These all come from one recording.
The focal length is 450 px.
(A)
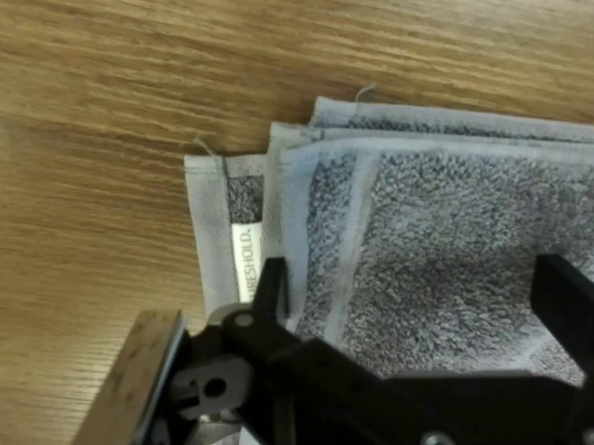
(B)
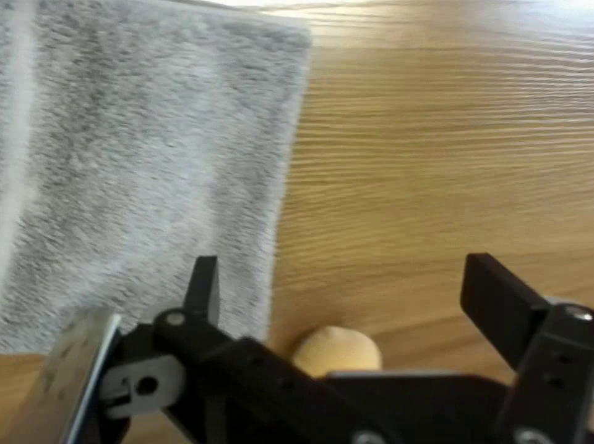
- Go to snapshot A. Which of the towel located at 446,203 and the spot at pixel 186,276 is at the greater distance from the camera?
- The spot at pixel 186,276.
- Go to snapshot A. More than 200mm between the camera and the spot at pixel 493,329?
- Nope.
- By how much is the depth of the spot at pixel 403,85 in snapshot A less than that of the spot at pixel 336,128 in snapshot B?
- 113mm.
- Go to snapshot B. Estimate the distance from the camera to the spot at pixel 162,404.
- 112mm.
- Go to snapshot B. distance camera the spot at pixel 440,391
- 93mm.
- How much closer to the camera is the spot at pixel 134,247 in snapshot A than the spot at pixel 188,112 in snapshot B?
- 52mm.
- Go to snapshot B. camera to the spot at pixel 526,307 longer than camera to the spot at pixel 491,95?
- Nope.
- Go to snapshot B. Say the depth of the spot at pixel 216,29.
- 228mm.
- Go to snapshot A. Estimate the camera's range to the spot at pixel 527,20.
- 138mm.
